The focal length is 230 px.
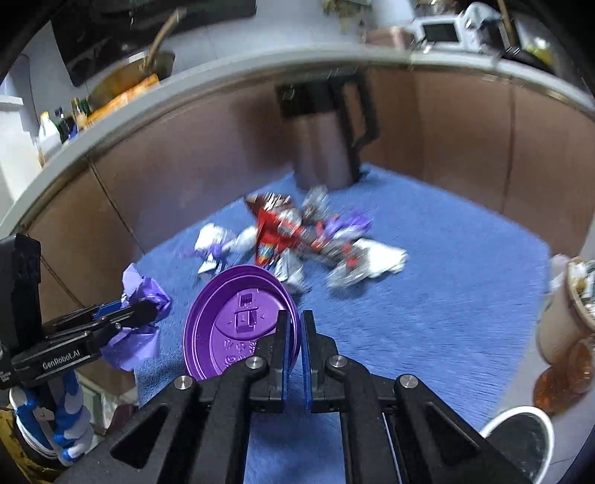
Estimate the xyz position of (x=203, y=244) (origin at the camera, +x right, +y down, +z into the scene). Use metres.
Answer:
(-0.161, -0.025, 0.383)

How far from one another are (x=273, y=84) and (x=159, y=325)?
1.870 feet

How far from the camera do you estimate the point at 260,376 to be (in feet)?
0.239

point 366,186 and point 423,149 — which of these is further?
point 423,149

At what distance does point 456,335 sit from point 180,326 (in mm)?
330

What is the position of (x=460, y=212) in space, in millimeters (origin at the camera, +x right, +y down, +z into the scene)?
(276, -78, 301)

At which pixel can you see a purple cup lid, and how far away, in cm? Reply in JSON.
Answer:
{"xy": [238, 324], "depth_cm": 14.7}

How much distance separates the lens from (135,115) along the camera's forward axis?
318 mm

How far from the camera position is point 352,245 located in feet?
0.889

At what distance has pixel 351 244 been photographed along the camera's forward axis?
0.900 feet

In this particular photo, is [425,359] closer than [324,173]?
Yes

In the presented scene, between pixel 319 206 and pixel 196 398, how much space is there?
359 millimetres

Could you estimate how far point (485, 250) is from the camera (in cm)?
23.1

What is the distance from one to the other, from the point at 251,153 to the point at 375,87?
0.531 meters

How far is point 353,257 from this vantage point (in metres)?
0.256

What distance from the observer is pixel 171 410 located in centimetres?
5.1

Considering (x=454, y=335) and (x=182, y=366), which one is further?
(x=182, y=366)

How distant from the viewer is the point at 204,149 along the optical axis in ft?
1.466
